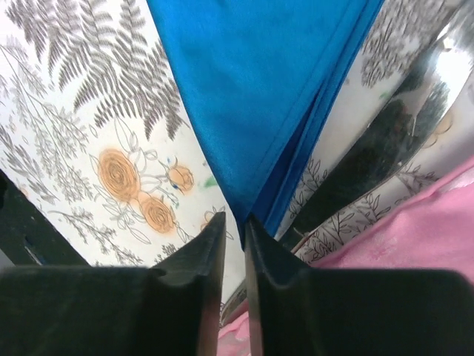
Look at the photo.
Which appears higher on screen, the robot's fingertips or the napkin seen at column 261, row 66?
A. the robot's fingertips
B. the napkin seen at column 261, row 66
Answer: B
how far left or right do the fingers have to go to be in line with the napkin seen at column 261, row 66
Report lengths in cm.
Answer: 1.2 centimeters to the right
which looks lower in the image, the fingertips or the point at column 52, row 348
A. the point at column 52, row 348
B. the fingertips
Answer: A
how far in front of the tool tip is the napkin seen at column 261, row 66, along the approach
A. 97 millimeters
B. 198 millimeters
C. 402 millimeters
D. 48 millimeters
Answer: D
